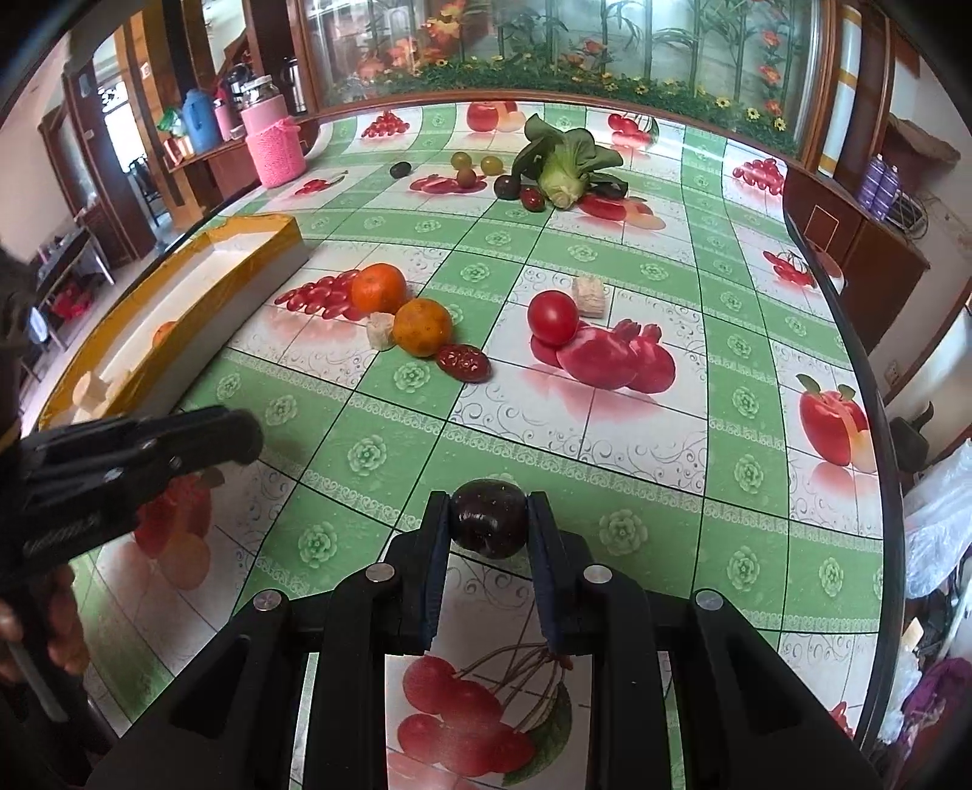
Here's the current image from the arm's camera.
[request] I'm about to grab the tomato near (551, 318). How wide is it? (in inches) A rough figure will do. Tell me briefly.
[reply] I'd say 1 in.
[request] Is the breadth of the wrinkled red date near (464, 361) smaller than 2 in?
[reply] yes
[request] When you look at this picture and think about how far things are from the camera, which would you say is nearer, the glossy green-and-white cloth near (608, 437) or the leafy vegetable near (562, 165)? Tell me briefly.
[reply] Should be the glossy green-and-white cloth.
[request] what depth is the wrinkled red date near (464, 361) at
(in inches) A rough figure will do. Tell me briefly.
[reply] It's about 7 in away.
